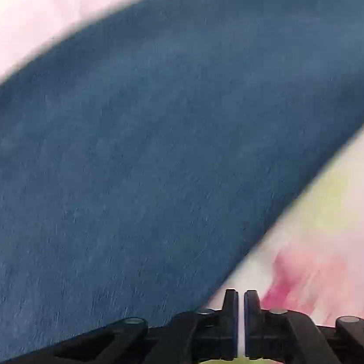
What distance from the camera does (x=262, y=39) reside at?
9.02 inches

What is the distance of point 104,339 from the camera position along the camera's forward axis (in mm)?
83

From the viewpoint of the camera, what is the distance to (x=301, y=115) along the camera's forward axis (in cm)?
19.5

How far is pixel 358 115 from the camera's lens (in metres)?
0.19

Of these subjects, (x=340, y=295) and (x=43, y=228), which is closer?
(x=340, y=295)

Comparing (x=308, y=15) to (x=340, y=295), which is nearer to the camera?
(x=340, y=295)

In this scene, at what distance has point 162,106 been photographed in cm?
21.3

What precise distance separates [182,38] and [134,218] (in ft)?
0.47

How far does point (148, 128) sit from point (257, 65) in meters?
0.09

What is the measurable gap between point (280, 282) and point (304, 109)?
0.11 m

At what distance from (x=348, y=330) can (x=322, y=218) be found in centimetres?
9.9

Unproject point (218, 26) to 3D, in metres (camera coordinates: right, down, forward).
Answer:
(0.025, -0.125, 0.239)

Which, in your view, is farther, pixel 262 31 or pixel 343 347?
pixel 262 31

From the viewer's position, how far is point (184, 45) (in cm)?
23.2

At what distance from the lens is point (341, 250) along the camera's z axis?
0.15 metres

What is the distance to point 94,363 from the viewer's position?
0.07 metres

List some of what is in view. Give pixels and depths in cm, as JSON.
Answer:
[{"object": "pants", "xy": [138, 137], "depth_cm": 20.7}]

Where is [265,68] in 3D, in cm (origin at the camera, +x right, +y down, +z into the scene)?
(5.6, -8.2, 21.4)
